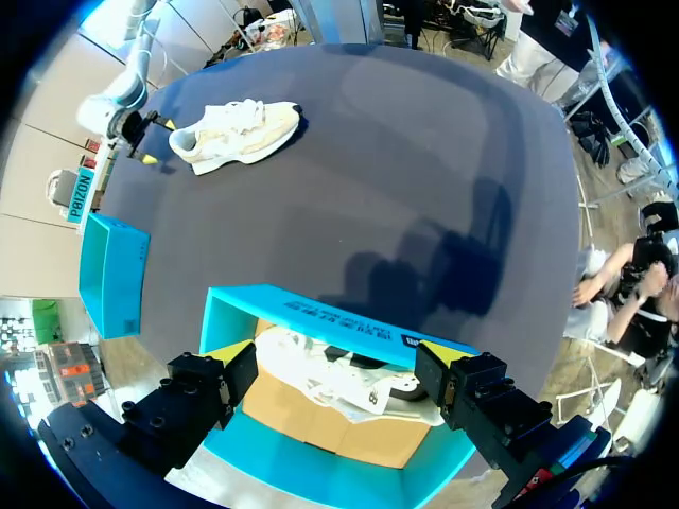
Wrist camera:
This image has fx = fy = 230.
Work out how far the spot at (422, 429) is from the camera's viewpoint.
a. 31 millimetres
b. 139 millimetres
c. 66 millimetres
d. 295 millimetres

d

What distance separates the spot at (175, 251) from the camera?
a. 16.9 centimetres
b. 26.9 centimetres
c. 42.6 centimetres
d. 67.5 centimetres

c

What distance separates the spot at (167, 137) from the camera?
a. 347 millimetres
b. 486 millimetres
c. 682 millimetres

b

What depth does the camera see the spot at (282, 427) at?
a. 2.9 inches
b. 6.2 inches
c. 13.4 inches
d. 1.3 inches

c

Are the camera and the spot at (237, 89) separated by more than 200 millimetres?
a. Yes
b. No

a

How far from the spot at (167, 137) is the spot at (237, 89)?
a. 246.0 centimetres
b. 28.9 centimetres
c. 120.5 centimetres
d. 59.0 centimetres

b

